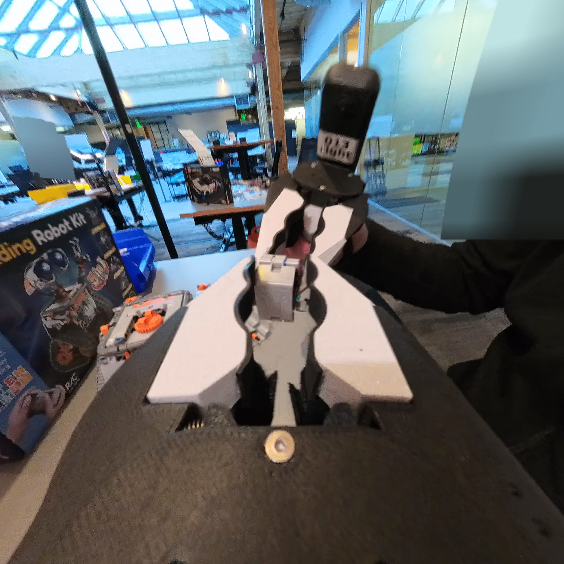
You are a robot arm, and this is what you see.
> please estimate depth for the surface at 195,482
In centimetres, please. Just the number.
4.4
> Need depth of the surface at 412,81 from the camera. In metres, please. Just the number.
2.451
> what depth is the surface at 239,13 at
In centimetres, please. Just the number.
469.0
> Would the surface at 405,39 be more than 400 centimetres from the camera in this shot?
No
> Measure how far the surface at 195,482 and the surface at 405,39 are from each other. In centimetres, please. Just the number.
376.5
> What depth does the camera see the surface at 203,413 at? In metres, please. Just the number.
0.064
